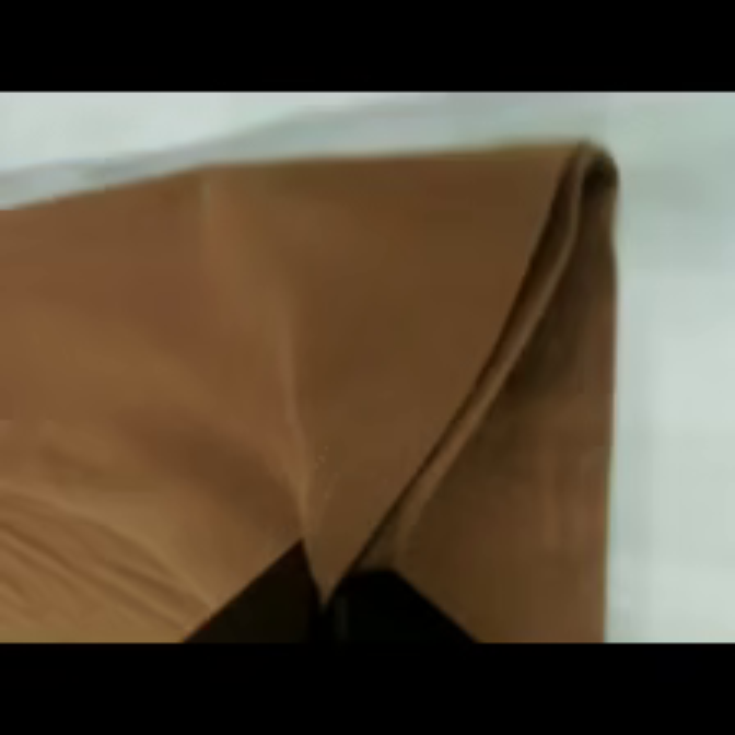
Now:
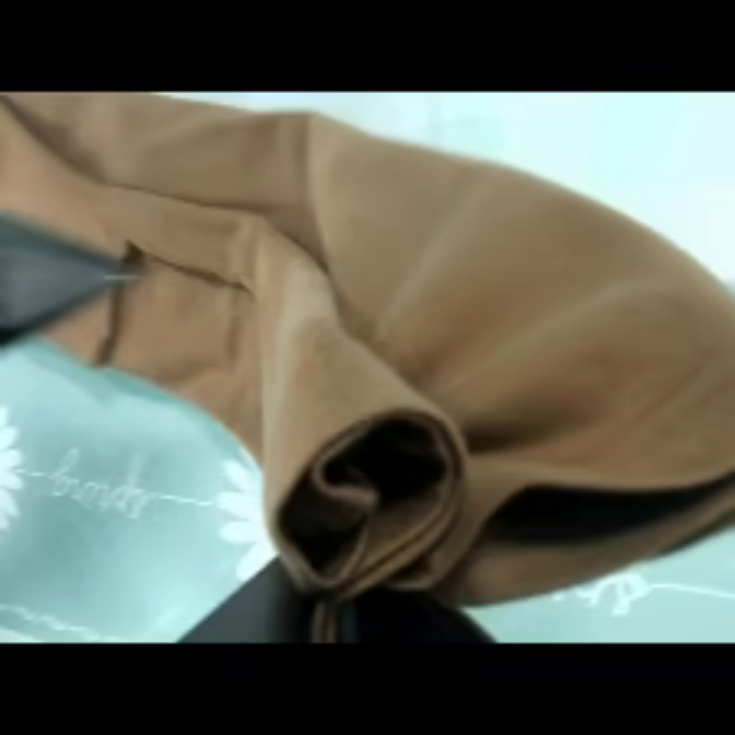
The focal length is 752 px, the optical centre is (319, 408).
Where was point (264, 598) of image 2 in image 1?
on the gripper
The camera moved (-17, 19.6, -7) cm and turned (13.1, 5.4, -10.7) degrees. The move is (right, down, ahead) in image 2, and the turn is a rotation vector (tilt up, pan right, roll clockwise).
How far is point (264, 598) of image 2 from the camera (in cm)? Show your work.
In image 1: it moves with the camera, so can't triangulate
Depth: about 15.0 cm
